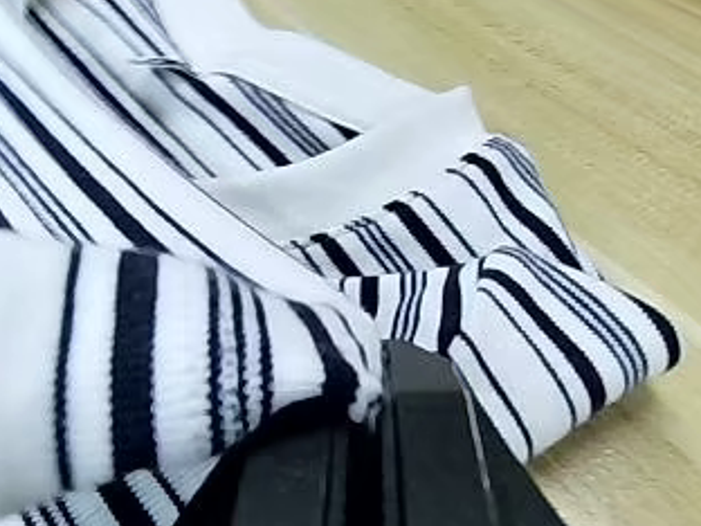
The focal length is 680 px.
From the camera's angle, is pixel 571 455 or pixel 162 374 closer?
pixel 162 374

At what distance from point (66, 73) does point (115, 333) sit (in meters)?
0.135

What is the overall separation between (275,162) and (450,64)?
0.064 meters

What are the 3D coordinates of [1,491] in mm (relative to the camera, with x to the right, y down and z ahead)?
(-32, 21, 64)

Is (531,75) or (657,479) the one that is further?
(531,75)

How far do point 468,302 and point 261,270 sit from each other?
1.53 inches

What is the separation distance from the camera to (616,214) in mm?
154

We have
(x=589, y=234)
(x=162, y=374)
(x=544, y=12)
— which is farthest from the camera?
(x=544, y=12)

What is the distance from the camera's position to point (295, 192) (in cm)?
14.9

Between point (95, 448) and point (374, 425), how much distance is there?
28 millimetres

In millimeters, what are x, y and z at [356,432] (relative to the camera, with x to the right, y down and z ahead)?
(1, 18, 72)

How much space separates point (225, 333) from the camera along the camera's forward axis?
0.221 feet

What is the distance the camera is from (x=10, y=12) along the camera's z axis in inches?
7.43

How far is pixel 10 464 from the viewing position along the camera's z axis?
0.062 metres

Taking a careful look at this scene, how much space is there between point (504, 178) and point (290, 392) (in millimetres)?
91

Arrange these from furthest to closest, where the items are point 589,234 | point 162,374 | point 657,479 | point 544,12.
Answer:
point 544,12 > point 589,234 > point 657,479 > point 162,374

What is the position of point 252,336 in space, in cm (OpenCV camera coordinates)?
(-1.0, 0.7, 6.9)

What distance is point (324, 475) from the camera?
6.4 centimetres

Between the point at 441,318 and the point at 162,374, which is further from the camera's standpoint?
the point at 441,318

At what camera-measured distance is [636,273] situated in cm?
14.2

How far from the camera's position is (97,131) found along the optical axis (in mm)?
159

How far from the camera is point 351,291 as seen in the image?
131mm

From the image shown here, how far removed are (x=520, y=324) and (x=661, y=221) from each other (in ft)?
0.180
